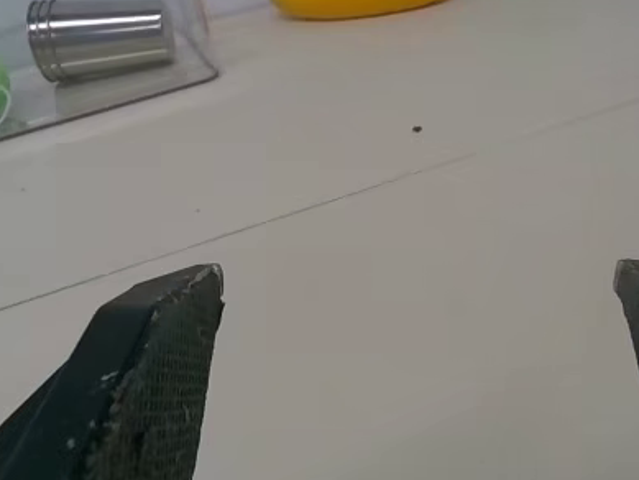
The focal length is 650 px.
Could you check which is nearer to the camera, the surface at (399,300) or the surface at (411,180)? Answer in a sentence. Weighing the surface at (399,300) against the surface at (411,180) for camera distance, the nearer is the surface at (399,300).
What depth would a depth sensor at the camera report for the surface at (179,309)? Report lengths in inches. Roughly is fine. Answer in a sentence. Seen from the camera, the surface at (179,309) lies at a depth of 3 inches.
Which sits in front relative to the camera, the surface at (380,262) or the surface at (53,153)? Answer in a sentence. Comparing the surface at (380,262) and the surface at (53,153), the smaller distance from the camera belongs to the surface at (380,262).
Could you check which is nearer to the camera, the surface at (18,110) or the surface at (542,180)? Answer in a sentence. Comparing how far the surface at (18,110) and the surface at (542,180) are from the camera, the nearer is the surface at (542,180).
